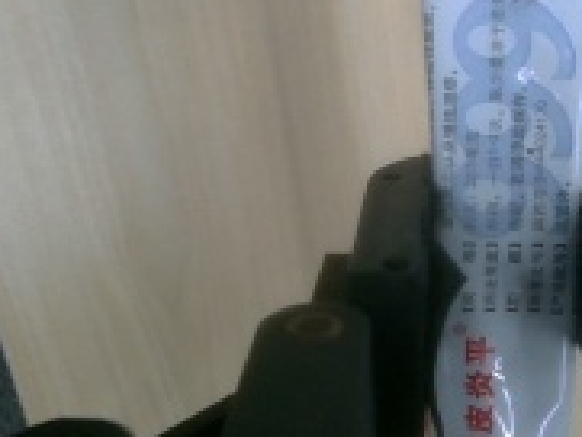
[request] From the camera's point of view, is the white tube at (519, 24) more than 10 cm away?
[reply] no
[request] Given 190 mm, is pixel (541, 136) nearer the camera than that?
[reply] yes
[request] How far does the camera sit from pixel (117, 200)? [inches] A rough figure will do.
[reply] Around 10 in.
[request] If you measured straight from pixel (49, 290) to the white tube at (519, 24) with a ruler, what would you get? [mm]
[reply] About 223 mm.
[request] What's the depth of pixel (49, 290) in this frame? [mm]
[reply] 266 mm.
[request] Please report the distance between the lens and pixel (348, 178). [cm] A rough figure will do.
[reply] I'd estimate 24 cm.
